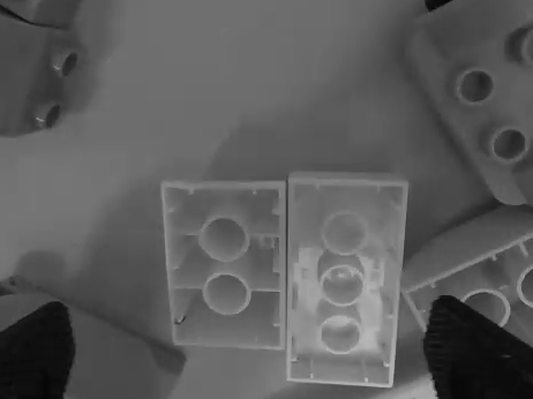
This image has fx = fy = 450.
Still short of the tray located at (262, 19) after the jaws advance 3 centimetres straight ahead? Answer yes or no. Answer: Yes.
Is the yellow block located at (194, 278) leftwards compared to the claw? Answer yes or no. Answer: Yes.
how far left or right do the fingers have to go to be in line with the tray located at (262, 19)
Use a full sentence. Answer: Relative to the jaws, the side-to-side position of the tray located at (262, 19) is 0.3 centimetres to the right.
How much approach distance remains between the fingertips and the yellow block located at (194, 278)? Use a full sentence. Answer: The forward offset of the yellow block located at (194, 278) from the gripper's fingertips along the tool axis is 3.0 centimetres.
